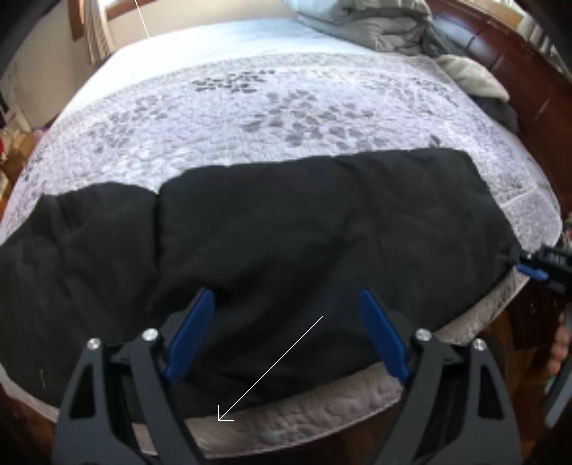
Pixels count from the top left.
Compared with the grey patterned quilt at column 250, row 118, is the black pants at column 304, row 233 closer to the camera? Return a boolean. true
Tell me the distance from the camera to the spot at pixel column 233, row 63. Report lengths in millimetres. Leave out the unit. 440
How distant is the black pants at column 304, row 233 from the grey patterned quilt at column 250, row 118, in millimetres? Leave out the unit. 217
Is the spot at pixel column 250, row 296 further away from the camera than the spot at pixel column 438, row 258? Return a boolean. false
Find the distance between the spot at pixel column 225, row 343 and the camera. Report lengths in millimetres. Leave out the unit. 122
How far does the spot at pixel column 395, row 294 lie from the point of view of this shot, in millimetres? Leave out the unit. 160
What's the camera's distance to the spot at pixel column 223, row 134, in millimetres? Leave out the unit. 267
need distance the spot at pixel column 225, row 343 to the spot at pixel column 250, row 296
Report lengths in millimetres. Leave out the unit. 35
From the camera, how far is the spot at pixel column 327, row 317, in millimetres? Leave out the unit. 143
